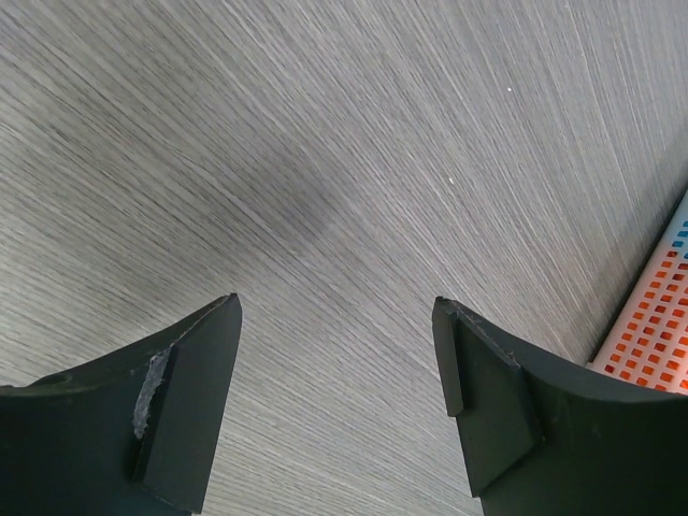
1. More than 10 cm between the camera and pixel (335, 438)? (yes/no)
Yes.
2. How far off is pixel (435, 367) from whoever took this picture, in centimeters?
26.6 cm.
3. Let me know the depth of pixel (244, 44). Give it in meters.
0.159 m.
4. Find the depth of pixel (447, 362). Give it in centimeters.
13.8 cm.
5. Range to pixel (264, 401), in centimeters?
20.5 cm.
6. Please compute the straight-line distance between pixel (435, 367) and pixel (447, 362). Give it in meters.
0.135 m.
